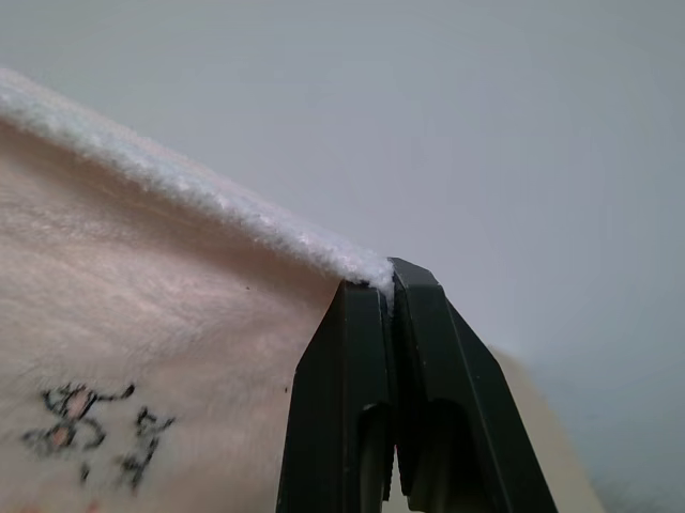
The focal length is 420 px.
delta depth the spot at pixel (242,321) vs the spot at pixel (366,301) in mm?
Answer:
25 millimeters.
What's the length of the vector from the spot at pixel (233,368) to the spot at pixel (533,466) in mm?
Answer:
75 millimeters.
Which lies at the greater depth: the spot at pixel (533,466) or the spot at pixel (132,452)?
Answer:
The spot at pixel (132,452).
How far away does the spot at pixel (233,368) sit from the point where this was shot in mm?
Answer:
110 millimeters.
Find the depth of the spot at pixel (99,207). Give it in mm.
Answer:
89 millimeters.
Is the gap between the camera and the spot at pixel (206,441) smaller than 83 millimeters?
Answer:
No.
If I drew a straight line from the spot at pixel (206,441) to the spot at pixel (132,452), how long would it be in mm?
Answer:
19 millimeters.
